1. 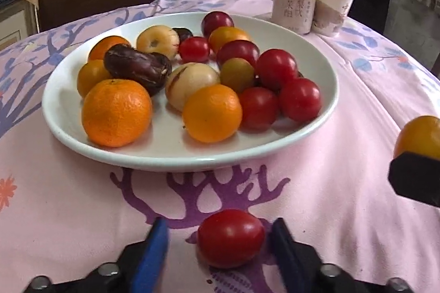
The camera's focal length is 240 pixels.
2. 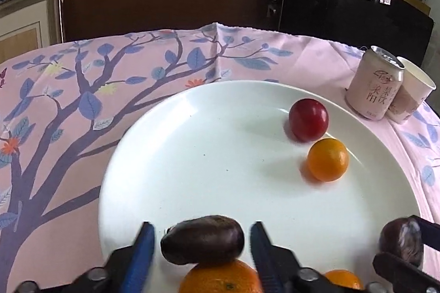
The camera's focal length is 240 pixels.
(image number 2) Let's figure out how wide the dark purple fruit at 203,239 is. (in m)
Somewhere near 0.023 m.

